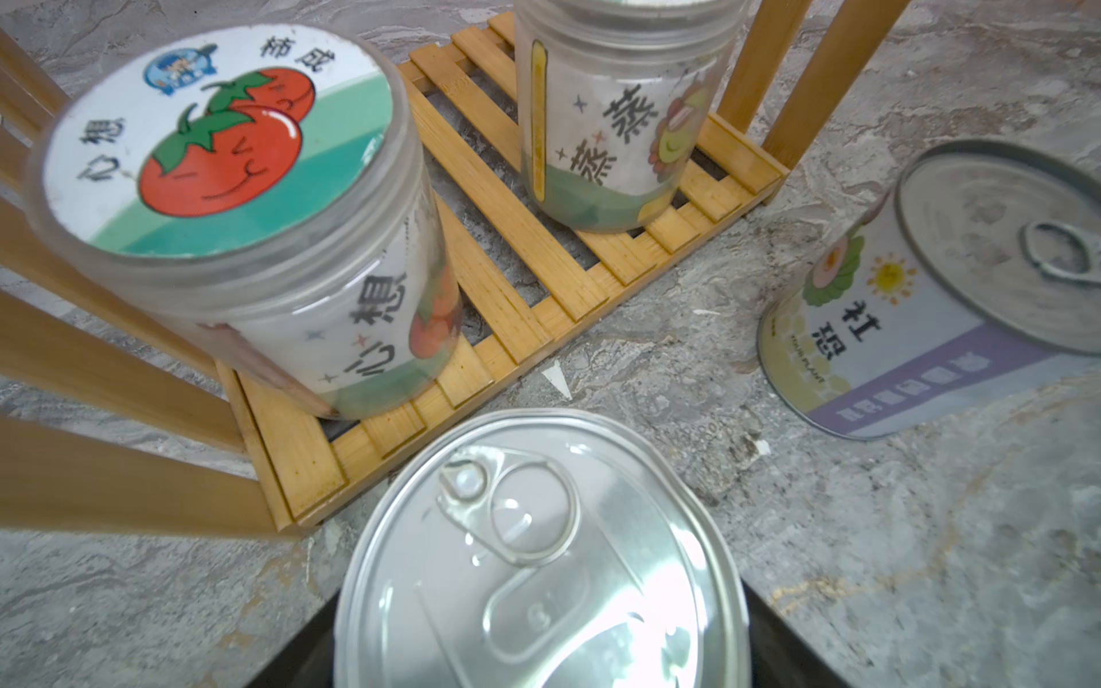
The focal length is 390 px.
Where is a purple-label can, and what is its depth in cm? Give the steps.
Location: (894, 333)
Endpoints: (899, 174), (972, 405)
Size in pixels = sqrt((972 - 899)^2 + (405 - 174)^2) = 242 px
Real size: about 7.4 cm
Depth = focal length * real size / size in pixels = 390 * 7.4 / 242 = 11.9 cm
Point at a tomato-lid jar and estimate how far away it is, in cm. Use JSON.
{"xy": [238, 178], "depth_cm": 7.9}
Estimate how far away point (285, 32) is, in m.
0.100
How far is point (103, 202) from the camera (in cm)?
7.6
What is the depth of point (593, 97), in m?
0.131
